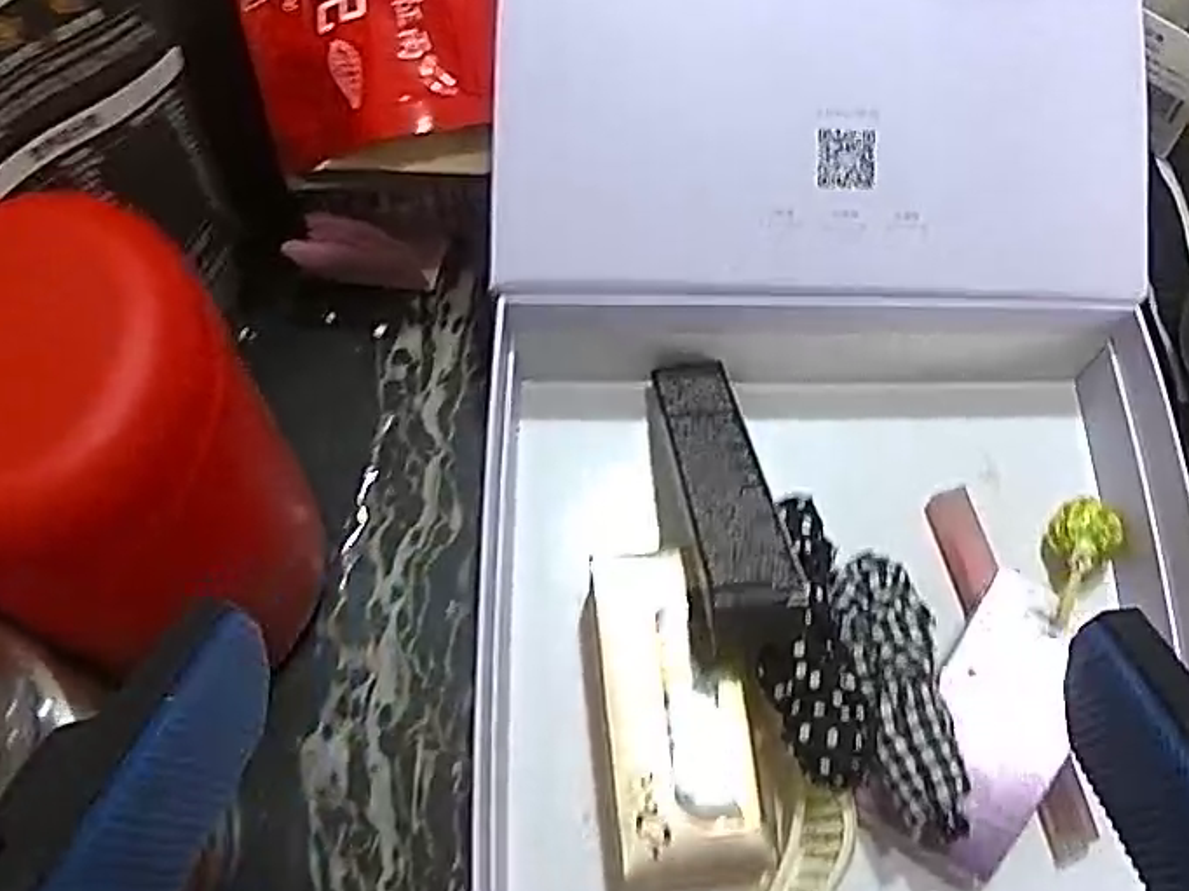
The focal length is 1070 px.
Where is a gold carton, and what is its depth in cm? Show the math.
Pixel: (670, 755)
Edges: (593, 731), (747, 713)
Size in the image = √((747 − 593)² + (731 − 713)²) = 155 px
Real size ≈ 4.3 cm
Distance from the camera = focal length × real size ÷ size in the image = 1070 × 4.3 ÷ 155 = 29.7 cm
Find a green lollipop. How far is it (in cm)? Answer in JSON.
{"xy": [1083, 529], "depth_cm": 33.3}
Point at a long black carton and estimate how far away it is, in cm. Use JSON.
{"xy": [726, 511], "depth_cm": 29.8}
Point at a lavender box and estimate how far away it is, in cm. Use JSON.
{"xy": [923, 389], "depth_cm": 38.5}
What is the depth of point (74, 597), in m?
0.219
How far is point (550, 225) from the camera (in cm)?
33.1
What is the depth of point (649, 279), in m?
0.334
